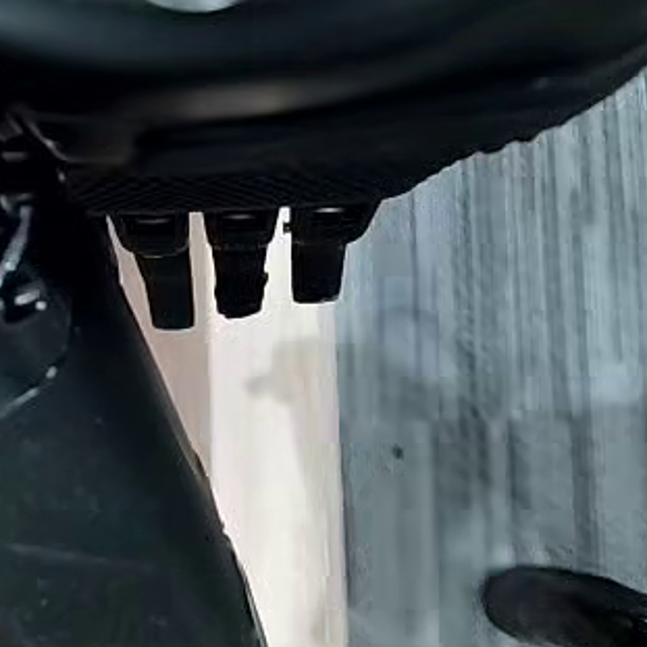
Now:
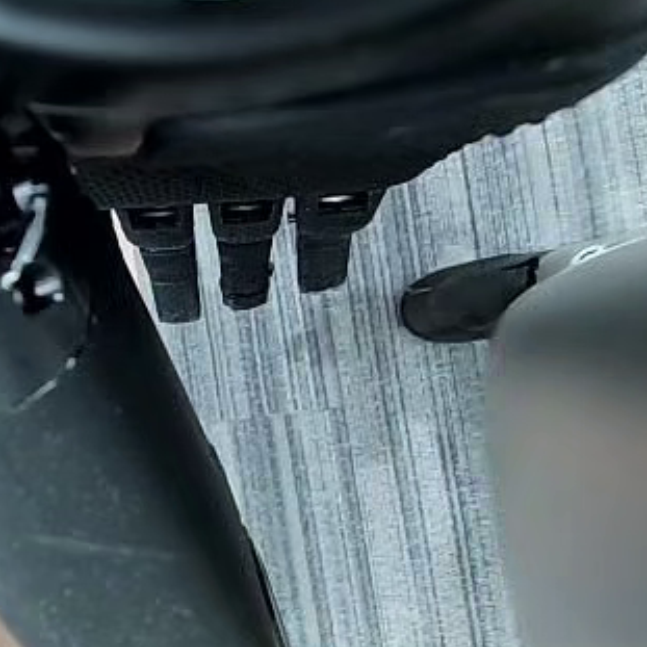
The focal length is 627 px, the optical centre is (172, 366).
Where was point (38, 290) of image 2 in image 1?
moved
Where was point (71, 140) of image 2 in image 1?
on the gripper
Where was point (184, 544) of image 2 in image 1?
on the gripper
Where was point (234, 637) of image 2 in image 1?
on the gripper
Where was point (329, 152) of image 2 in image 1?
on the gripper
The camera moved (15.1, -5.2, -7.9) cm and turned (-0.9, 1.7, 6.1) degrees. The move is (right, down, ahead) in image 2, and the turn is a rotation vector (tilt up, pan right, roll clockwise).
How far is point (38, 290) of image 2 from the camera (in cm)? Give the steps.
Match in image 1: it moved, so can't triangulate
Depth by eye ≈ 6.5 cm
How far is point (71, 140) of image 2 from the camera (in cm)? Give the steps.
Match in image 1: it moves with the camera, so can't triangulate
Depth by eye ≈ 6.3 cm
